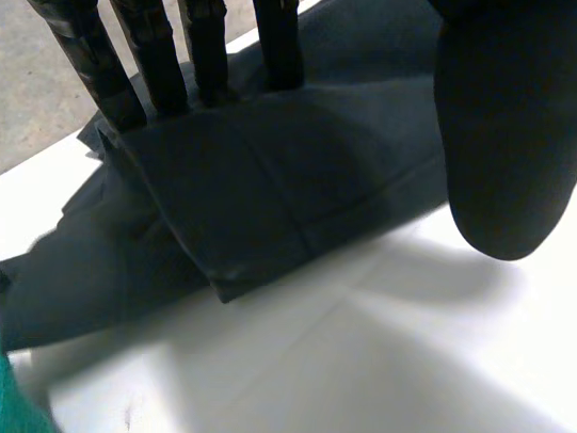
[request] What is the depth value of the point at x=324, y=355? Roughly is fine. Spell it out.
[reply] Eleven centimetres.
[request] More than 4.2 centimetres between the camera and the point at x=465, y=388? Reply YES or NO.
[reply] YES.
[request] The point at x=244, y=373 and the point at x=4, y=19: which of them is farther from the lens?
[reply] The point at x=4, y=19.
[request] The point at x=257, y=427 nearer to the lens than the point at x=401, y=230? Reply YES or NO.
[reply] YES.
